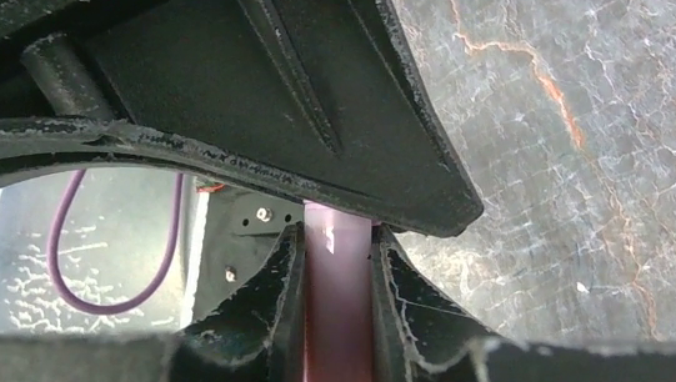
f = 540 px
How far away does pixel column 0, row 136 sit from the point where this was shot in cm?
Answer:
8.6 cm.
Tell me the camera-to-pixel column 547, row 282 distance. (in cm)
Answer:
29.5 cm.
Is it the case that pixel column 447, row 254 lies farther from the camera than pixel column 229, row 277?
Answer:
No.
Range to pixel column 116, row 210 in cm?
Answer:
51.1 cm.
